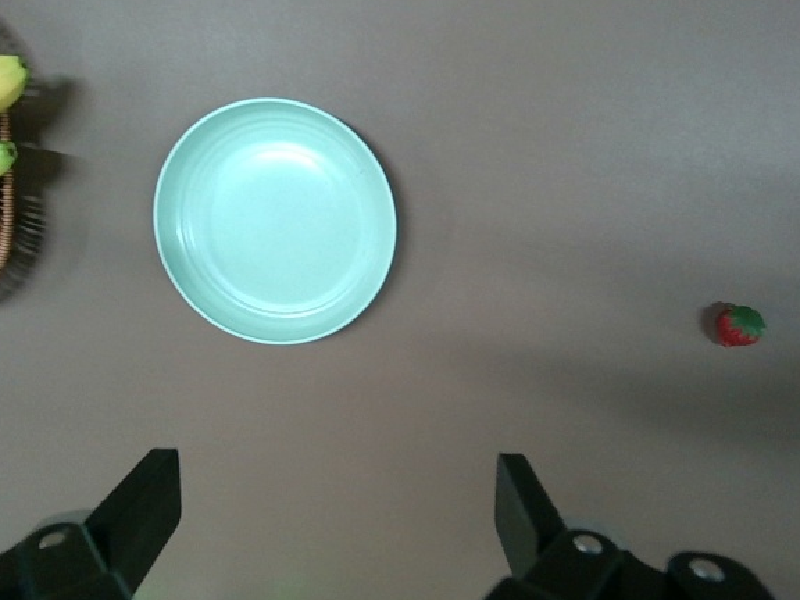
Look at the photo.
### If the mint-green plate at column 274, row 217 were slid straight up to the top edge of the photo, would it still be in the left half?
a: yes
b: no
a

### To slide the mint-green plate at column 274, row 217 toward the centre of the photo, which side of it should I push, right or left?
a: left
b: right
a

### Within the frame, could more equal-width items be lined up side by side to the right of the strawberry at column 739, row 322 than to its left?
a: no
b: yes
a

